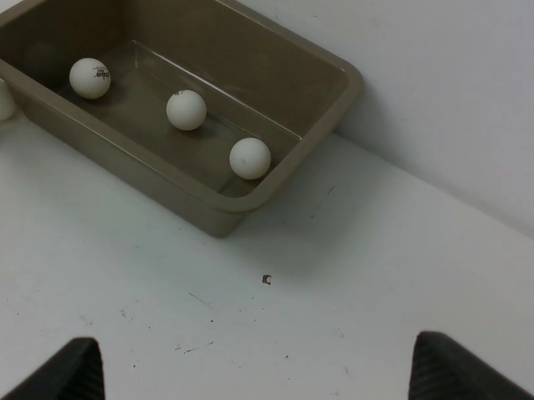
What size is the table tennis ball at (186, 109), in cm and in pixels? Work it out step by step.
Real span ≈ 3.9 cm
Endpoints: (186, 90), (186, 130)
Apparent span = 130 − 90 = 40 px
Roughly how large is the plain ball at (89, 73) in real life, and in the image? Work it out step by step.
Real span ≈ 3.9 cm
Endpoints: (89, 58), (89, 99)
Apparent span = 99 − 58 = 41 px
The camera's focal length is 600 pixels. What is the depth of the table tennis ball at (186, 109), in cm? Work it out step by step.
Distance = focal length × real span / apparent span = 600 × 3.9 / 40 = 58.5 cm
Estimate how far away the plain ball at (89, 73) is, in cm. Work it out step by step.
Distance = focal length × real span / apparent span = 600 × 3.9 / 41 = 57.1 cm
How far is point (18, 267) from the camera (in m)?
0.505
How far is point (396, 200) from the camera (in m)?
0.609
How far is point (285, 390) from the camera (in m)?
0.470
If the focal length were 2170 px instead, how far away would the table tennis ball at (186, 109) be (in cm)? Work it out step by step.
Distance = focal length × real span / apparent span = 2170 × 3.9 / 40 = 211.6 cm
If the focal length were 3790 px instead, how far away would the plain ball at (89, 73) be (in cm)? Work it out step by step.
Distance = focal length × real span / apparent span = 3790 × 3.9 / 41 = 360.5 cm
